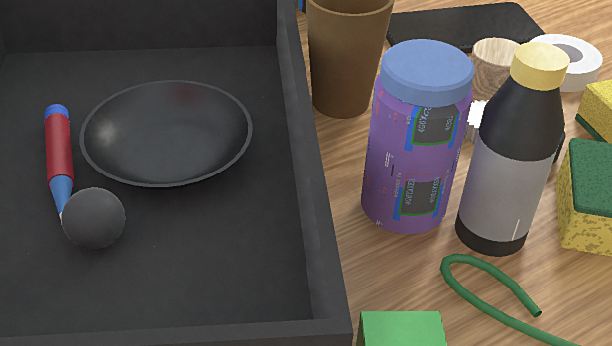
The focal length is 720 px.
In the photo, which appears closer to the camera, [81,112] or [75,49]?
[81,112]

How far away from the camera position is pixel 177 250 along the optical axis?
0.475m

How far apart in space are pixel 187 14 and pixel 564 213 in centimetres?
35.4

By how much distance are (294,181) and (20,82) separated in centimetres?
26.1

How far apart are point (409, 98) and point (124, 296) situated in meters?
0.211

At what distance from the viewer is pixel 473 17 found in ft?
2.309

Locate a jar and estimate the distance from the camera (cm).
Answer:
(416, 134), 43.3 cm

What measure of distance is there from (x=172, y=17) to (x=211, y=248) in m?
0.251

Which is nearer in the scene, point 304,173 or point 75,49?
point 304,173

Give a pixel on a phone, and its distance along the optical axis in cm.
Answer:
[464,25], 69.2 cm

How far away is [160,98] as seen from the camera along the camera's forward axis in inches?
22.54

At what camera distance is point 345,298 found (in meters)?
0.360

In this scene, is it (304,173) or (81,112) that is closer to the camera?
(304,173)

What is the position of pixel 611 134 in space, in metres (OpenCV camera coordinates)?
(0.234, -0.030, 0.562)

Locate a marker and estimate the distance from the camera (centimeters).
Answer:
(59, 155), 51.3 centimeters

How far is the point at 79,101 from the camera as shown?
59.2 centimetres

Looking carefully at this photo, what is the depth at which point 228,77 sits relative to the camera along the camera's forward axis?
0.624m

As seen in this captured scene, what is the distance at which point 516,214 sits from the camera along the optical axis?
0.459 meters

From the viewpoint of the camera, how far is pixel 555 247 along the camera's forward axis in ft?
1.621

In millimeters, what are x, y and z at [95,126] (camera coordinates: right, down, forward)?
(-157, -35, 538)
